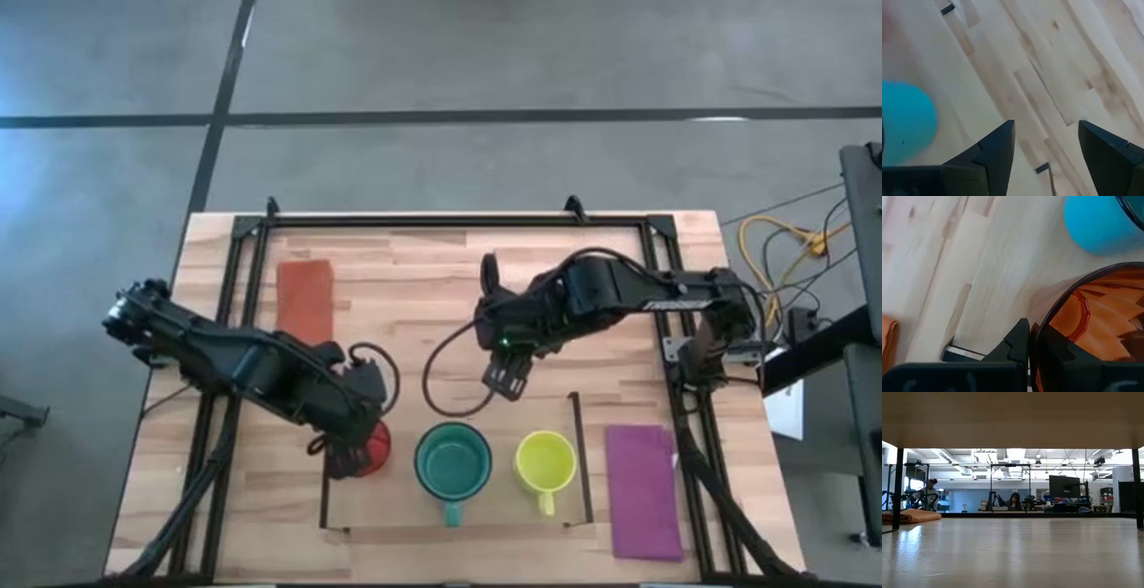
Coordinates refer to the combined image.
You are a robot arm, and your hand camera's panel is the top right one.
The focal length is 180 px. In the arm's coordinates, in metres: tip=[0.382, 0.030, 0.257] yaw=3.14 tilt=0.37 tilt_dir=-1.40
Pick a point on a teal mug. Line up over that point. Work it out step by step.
Teal mug: pixel (893, 122)
Going straight down, the gripper lands at: (1049, 107)
Offset right in the picture ≈ -0.137 m
Offset up in the picture ≈ -0.002 m
Picture right, in the arm's axes = (cos(yaw), sin(yaw)) = (cos(3.14), sin(3.14)) = (-1.000, 0.002)
Picture up, in the arm's axes = (-sin(yaw), cos(yaw)) = (-0.002, -1.000)
Move = offset right × picture right + offset up × picture up = -0.137 × (-1.000, 0.002) + (-0.002) × (-0.002, -1.000) = (0.137, 0.002) m
Goal = tip + move = (0.382, 0.030) + (0.137, 0.002) = (0.519, 0.032) m
Distance to move = √(0.137² + 0.002²) = 0.137 m
Lined up already (within 0.02 m)? 0.137 ≥ 0.02, so no
